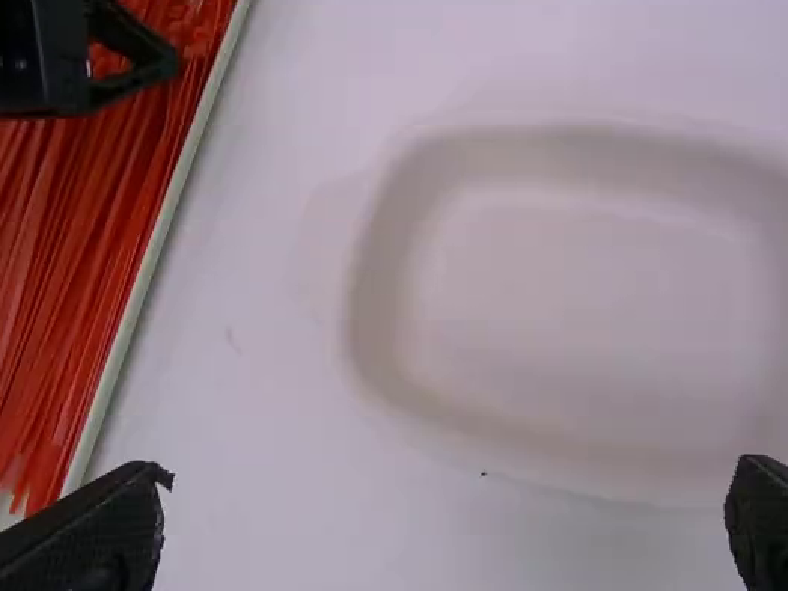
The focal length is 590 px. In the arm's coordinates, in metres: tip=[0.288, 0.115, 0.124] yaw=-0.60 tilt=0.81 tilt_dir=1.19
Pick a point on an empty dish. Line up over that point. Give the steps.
Empty dish: pixel (594, 300)
Where the gripper would land: (529, 487)
Error right in the image ≈ 0.029 m
Error up in the image ≈ 0.077 m
Image right, in the arm's axes = (cos(yaw), sin(yaw)) = (cos(-0.60), sin(-0.60)) = (0.825, -0.565)
Image up, in the arm's axes = (-sin(yaw), cos(yaw)) = (0.565, 0.825)
Move = error right × image right + error up × image up = 0.029 × (0.825, -0.565) + 0.077 × (0.565, 0.825) = (0.067, 0.047) m
New position = tip + move = (0.288, 0.115) + (0.067, 0.047) = (0.355, 0.162) m
Length of the move = √(0.067² + 0.047²) = 0.082 m
Lined up to begin with (within 0.02 m)? 0.082 ≥ 0.02, so no
